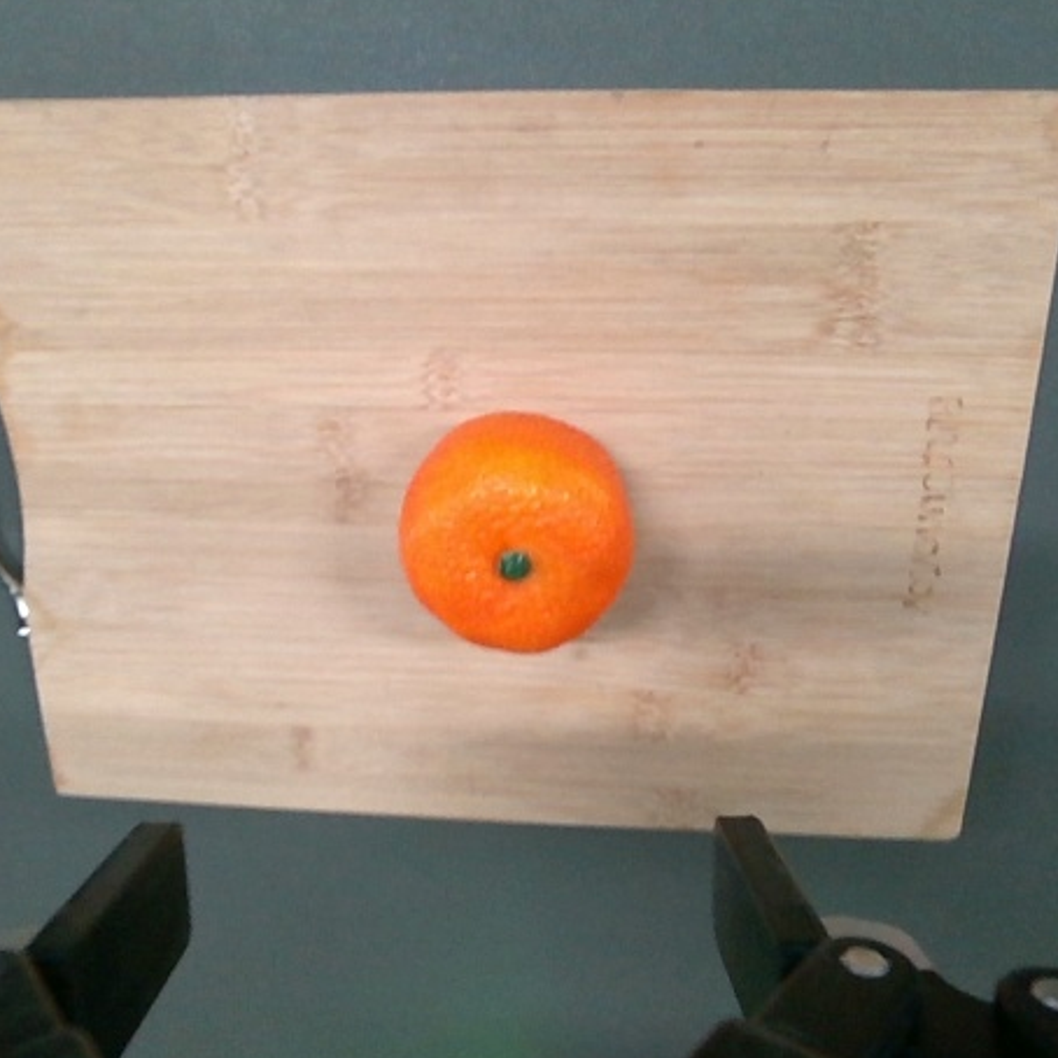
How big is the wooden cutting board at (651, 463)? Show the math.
True span: about 32.2 cm
Edges: (17, 463), (1021, 463)
Span in pixels = 1021 - 17 = 1004 px
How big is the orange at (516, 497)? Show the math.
True span: about 6.6 cm
Edges: (516, 413), (516, 649)
Span in pixels = 649 - 413 = 236 px
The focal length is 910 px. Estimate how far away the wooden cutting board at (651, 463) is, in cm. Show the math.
Distance = focal length * true span / span in pixels = 910 * 32.2 / 1004 = 29.2 cm
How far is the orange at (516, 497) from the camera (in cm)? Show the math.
Distance = focal length * true span / span in pixels = 910 * 6.6 / 236 = 25.4 cm
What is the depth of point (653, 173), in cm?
25.9
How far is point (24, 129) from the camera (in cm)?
27.0
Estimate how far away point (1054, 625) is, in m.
0.30
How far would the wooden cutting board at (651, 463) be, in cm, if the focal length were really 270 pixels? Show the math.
Distance = focal length * true span / span in pixels = 270 * 32.2 / 1004 = 8.7 cm
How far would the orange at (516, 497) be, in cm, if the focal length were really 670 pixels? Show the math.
Distance = focal length * true span / span in pixels = 670 * 6.6 / 236 = 18.7 cm
